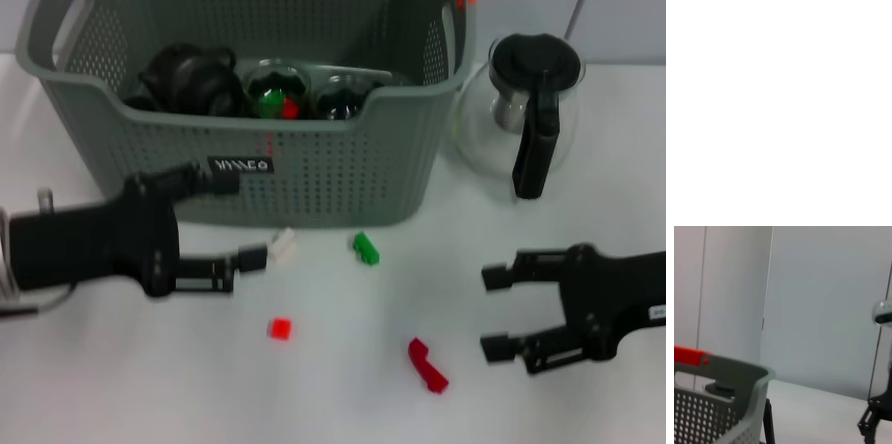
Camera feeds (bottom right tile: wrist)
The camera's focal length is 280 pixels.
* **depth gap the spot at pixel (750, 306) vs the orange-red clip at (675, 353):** 16.2 inches
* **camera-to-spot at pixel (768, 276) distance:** 36.7 inches
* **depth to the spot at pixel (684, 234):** 20.5 inches
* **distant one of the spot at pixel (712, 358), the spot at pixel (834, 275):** The spot at pixel (834, 275)
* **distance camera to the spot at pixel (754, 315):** 34.4 inches
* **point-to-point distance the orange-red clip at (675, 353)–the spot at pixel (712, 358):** 2.4 inches
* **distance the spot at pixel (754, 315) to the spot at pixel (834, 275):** 11.3 inches
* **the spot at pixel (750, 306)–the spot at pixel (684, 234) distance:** 13.3 inches
